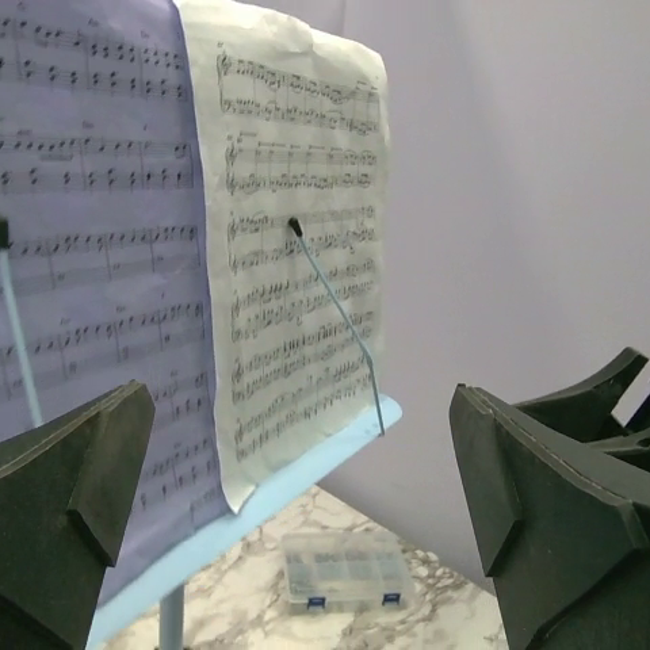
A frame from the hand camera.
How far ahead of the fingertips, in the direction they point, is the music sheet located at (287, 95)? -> 24.1 cm.
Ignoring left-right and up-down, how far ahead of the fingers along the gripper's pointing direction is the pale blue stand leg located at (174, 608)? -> 1.8 cm.
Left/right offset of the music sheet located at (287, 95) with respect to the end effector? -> 1.5 cm to the left.
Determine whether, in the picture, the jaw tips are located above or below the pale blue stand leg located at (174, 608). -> Above.
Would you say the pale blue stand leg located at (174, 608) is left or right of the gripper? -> Left.
